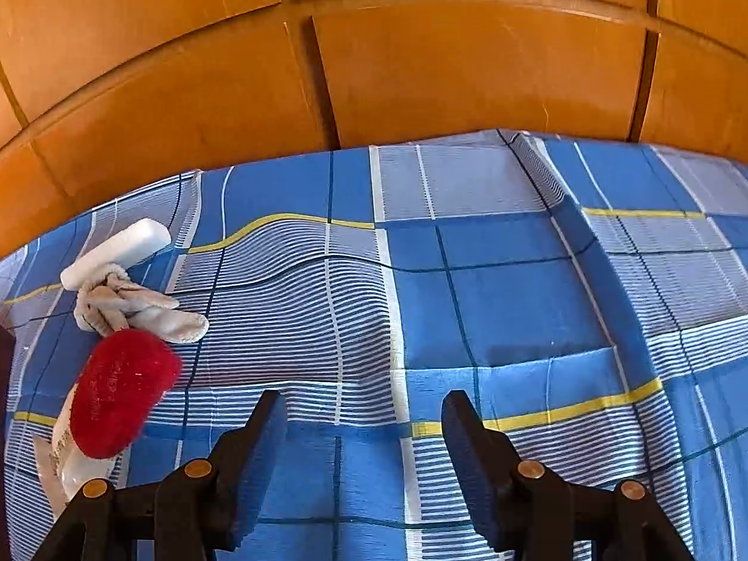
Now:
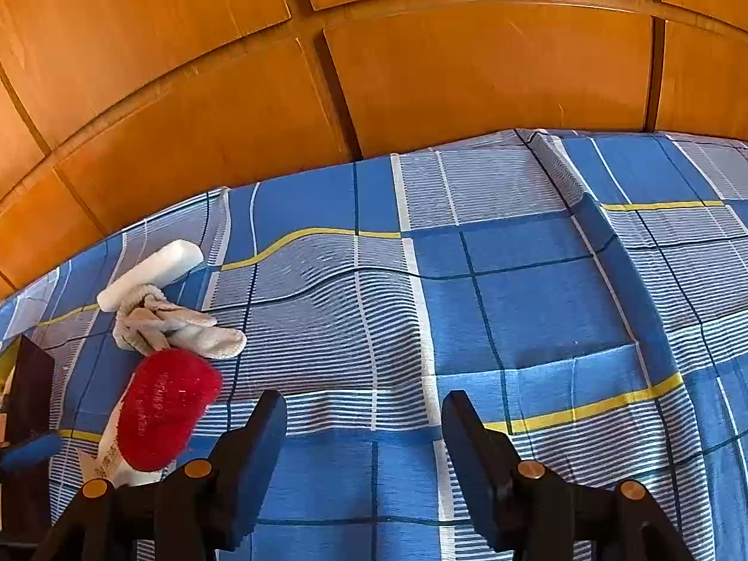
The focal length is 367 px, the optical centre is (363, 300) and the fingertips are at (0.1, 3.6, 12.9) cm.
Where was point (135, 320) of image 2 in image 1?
[96, 298]
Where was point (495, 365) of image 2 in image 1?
[467, 361]
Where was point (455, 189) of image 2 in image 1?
[433, 184]
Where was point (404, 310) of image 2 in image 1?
[375, 300]
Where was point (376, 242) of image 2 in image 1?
[348, 230]
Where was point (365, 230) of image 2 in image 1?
[337, 218]
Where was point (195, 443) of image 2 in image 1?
[149, 431]
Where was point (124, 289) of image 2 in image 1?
[88, 268]
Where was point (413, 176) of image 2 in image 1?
[391, 169]
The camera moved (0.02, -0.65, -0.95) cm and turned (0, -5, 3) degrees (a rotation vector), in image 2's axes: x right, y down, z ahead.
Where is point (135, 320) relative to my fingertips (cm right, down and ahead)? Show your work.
In image 1: (96, 298)
Lens distortion: large, but it mostly cancels out here
With the camera's turn undone = (96, 298) rotated by (0, 5, -3) degrees = (142, 310)
Shift in y = 310 - 320 = -10 px
Pixels from centre = 310 - 300 = 10 px
Depth = (focal length · move down - pixels from centre · move ahead) / shift = (367 · (-0.65) - 10 · (-0.95)) / (-10) = (-238.55 - (-9.5)) / (-10) = -229.05 / (-10) = 22.9 cm
Right of the camera ≈ -16.5 cm
Down from the camera ≈ 1.5 cm
From the fingertips = (right, down, depth) - fingertips = (-16.5, 1.5, 22.9) - (0.1, 3.6, 12.9) = (-16.6, -2.1, 10.0) cm
Is that point where the fingertips would close? no
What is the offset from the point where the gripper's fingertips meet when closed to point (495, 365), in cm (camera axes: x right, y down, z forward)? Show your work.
In image 1: (467, 361)
Lens distortion: too large to triangulate
Depth by eye ≈ 19.0 cm
Right of the camera ≈ 7.3 cm
Down from the camera ≈ 3.6 cm
From the fingertips = (right, down, depth) - fingertips = (7.3, 3.6, 19.0) - (0.1, 3.6, 12.9) = (7.2, 0.0, 6.1) cm
Is that point where the fingertips would close? no
